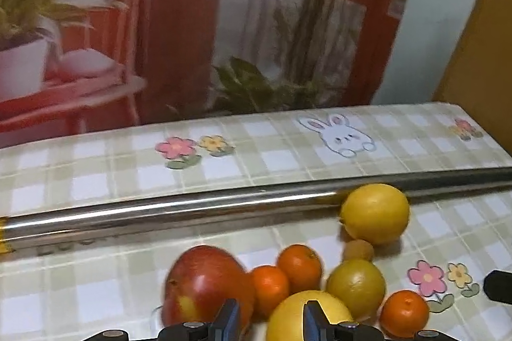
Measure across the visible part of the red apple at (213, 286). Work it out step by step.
Physical span ≈ 5.6 cm
Opposite edges: (164, 283), (254, 290)
Span in the image = √((254 − 164)² + (290 − 283)²) = 90 px
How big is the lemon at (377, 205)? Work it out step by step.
Physical span ≈ 5.1 cm
Opposite edges: (367, 241), (384, 184)
Span in the image = √((384 − 367)² + (241 − 184)²) = 59 px
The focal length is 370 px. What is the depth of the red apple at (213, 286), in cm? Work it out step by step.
Depth = focal length × physical span / span in the image = 370 × 5.6 / 90 = 23.0 cm
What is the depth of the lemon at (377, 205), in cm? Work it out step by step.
Depth = focal length × physical span / span in the image = 370 × 5.1 / 59 = 32.0 cm
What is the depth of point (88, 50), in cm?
43.8
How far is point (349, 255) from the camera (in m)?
0.294
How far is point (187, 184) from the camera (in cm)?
33.9
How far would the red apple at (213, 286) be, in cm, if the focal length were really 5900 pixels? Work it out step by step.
Depth = focal length × physical span / span in the image = 5900 × 5.6 / 90 = 367.1 cm
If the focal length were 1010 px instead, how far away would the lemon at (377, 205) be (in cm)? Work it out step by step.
Depth = focal length × physical span / span in the image = 1010 × 5.1 / 59 = 87.3 cm
